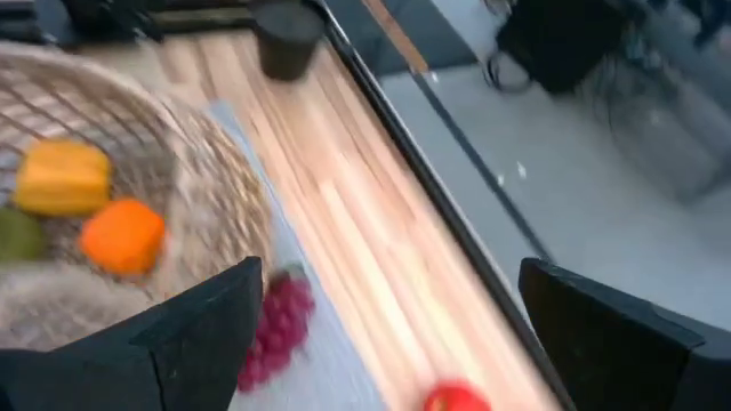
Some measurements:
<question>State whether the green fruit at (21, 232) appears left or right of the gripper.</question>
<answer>left</answer>
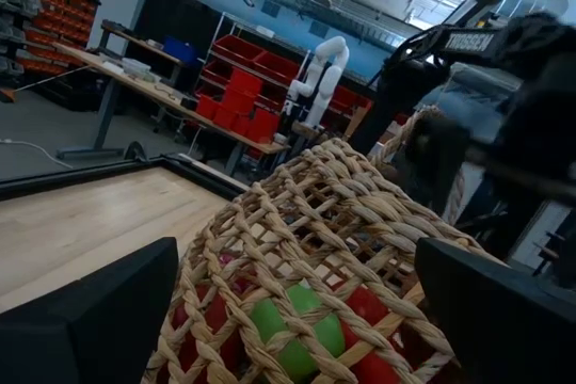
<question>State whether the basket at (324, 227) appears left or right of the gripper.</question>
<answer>right</answer>
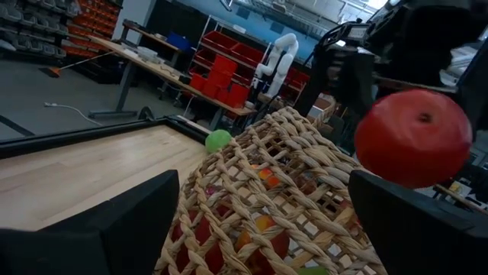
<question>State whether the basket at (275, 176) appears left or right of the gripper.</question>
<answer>right</answer>
